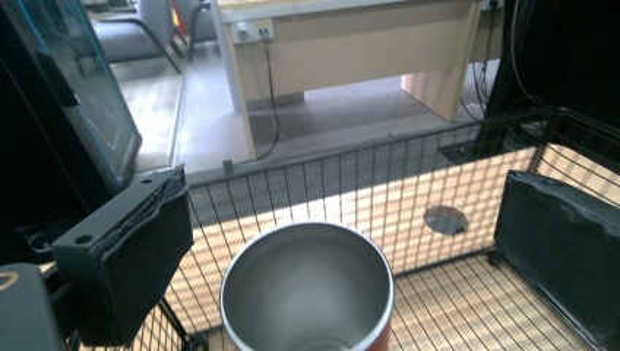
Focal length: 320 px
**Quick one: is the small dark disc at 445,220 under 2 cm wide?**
no

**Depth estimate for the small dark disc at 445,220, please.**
37.3 cm

